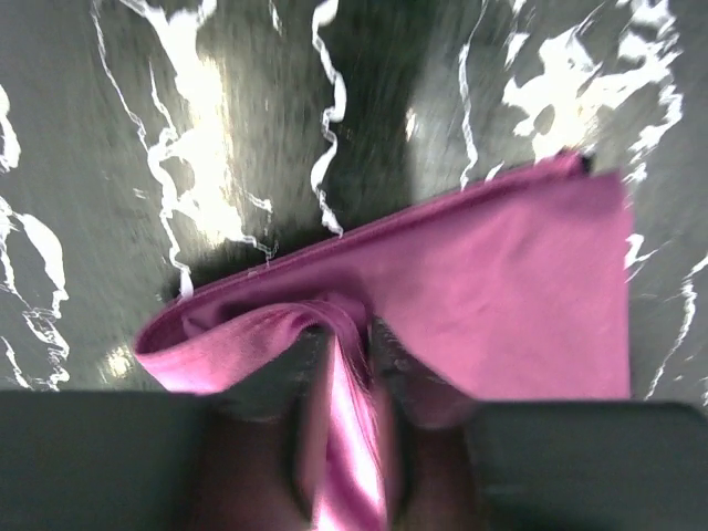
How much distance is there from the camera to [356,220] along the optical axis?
0.14m

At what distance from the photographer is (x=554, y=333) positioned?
0.516 feet

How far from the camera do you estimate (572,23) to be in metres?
0.11

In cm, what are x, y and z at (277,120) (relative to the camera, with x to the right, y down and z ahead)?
(-2.2, -4.1, 11.9)

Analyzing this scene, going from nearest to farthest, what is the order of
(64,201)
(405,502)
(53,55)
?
(405,502), (53,55), (64,201)

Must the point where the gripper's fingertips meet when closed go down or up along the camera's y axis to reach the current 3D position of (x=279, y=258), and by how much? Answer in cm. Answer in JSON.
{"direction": "up", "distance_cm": 2.3}

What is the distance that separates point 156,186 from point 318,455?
90 mm

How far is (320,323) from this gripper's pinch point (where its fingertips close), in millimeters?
17

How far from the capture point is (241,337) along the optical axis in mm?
146

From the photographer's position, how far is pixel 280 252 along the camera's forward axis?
142mm

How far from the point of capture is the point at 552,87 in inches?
4.59

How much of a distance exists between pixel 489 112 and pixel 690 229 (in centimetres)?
8.4

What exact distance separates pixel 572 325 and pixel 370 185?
9.1 cm

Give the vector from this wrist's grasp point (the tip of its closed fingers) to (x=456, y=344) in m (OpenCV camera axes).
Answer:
(0.039, 0.008, 0.010)

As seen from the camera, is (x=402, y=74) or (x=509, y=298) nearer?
(x=402, y=74)

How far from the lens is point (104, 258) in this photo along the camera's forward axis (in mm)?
141

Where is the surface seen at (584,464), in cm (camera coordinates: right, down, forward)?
(1.7, 1.4, 3.2)

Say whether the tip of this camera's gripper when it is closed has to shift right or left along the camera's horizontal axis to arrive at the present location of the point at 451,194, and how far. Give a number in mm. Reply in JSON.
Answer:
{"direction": "right", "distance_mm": 32}

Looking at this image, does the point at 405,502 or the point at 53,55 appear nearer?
the point at 405,502

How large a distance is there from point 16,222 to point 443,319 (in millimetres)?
142

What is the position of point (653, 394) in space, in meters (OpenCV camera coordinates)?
(0.130, 0.055, 0.187)

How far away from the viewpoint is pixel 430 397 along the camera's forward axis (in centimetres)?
8.0

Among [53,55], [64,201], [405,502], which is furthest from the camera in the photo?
[64,201]

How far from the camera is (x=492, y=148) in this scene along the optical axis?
125 mm

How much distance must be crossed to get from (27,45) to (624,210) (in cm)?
17.4

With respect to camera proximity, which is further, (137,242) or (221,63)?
(137,242)

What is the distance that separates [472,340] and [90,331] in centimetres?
14.1
